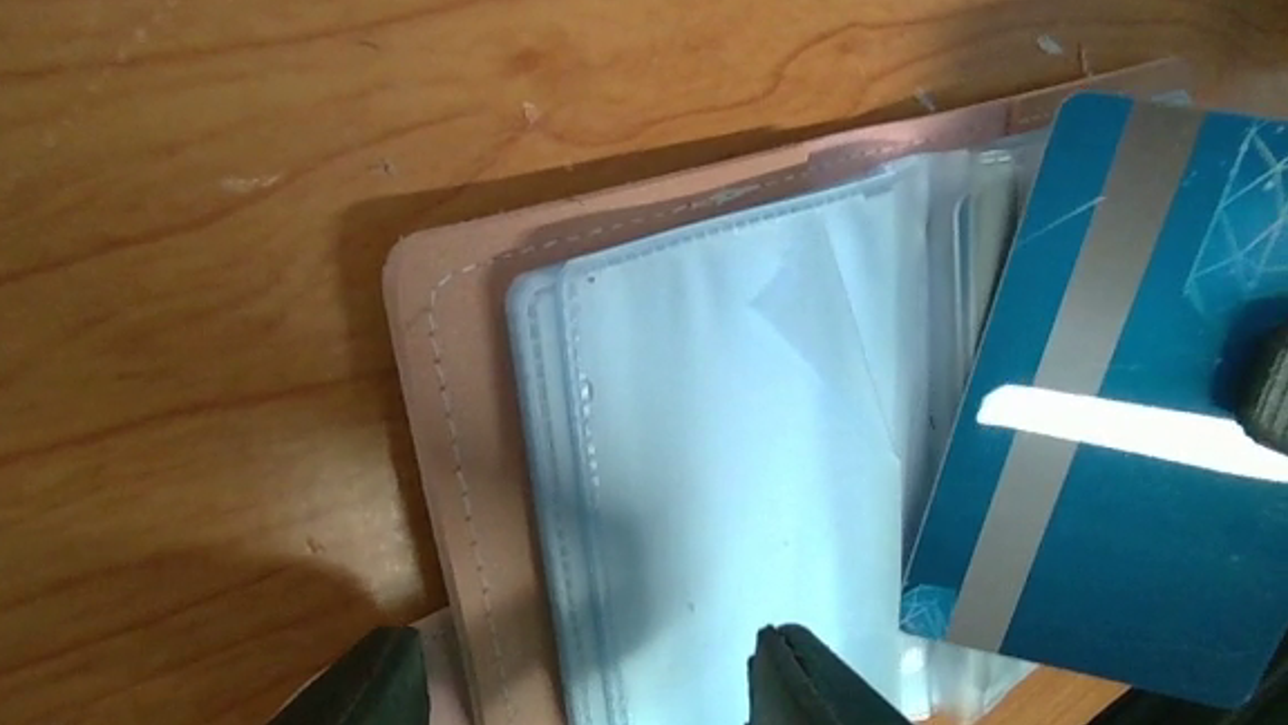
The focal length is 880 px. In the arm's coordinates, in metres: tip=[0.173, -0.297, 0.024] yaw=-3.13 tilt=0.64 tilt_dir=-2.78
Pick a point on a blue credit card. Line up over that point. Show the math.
Blue credit card: at (1107, 535)
Going straight down, the gripper lands at: (553, 656)
Offset right in the image ≈ 0.085 m
Offset up in the image ≈ 0.000 m
Image right, in the arm's axes = (cos(yaw), sin(yaw)) = (cos(-3.13), sin(-3.13)) = (-1.000, -0.012)
Image up, in the arm's axes = (-sin(yaw), cos(yaw)) = (0.012, -1.000)
Move = offset right * image right + offset up * image up = 0.085 * (-1.000, -0.012) + 0.000 * (0.012, -1.000) = (-0.085, -0.001) m
New position = tip + move = (0.173, -0.297) + (-0.085, -0.001) = (0.088, -0.298) m
Length of the move = sqrt((-0.085)^2 + (-0.001)^2) = 0.085 m
Lined up already (within 0.02 m)? 0.085 >= 0.02, so no
